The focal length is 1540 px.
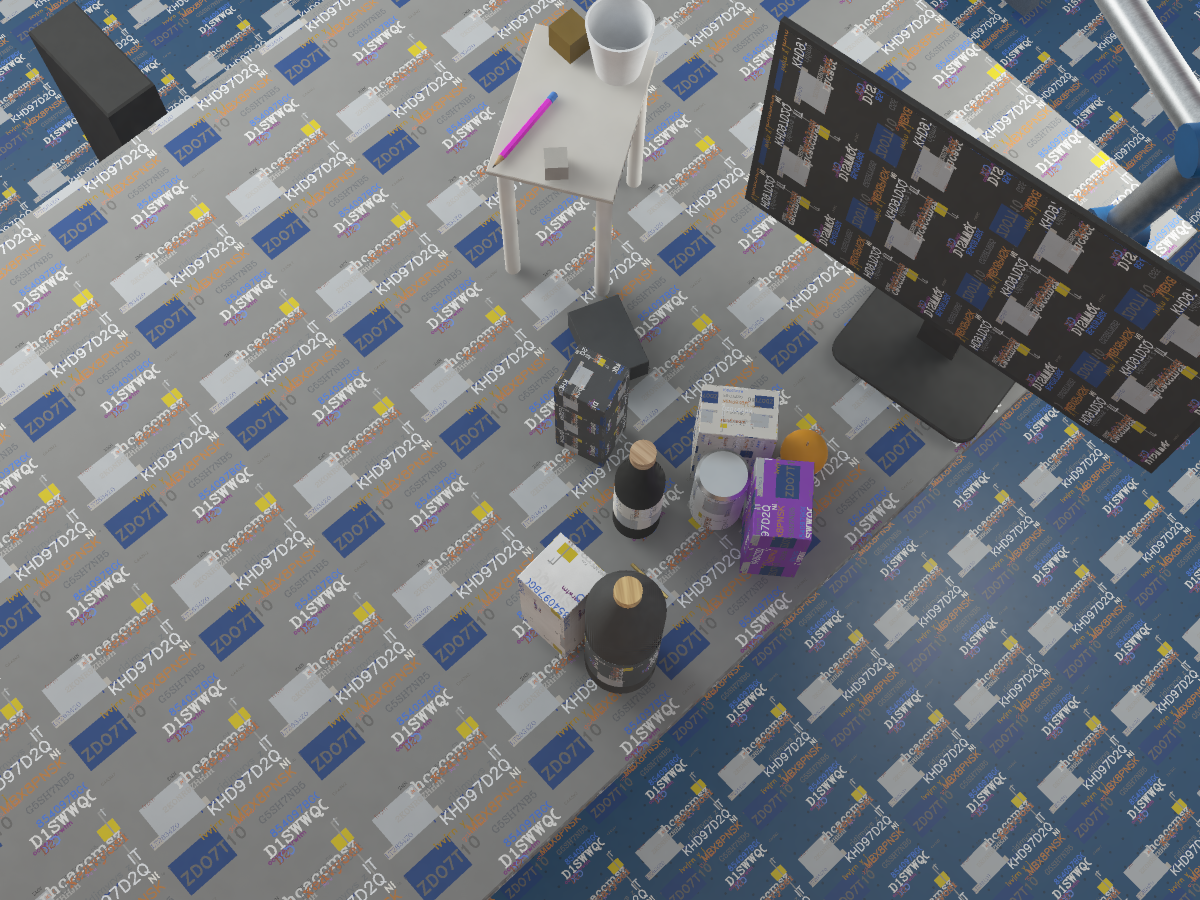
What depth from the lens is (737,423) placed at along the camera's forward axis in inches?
71.45

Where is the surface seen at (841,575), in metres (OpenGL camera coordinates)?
(0.449, -0.234, -2.869)

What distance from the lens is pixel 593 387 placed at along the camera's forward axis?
1.799 metres

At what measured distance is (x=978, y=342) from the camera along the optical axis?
190.9 centimetres

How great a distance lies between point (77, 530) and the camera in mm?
1925

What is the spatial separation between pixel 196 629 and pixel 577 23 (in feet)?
2.831

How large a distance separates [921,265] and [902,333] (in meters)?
0.182

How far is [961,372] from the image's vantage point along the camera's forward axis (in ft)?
6.578

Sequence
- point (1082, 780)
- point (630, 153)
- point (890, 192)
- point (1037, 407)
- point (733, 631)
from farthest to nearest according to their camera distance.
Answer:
point (1037, 407), point (1082, 780), point (630, 153), point (733, 631), point (890, 192)

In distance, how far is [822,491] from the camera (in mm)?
1956

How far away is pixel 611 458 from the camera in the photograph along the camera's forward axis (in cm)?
196.8

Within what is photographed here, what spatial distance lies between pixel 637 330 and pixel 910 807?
3.809 ft

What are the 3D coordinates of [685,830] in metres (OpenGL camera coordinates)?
(0.150, -0.667, -2.703)

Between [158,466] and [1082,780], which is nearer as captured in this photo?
[158,466]

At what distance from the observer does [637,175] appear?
2.077 metres

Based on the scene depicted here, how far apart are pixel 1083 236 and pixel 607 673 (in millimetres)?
708

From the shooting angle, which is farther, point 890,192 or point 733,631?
point 733,631
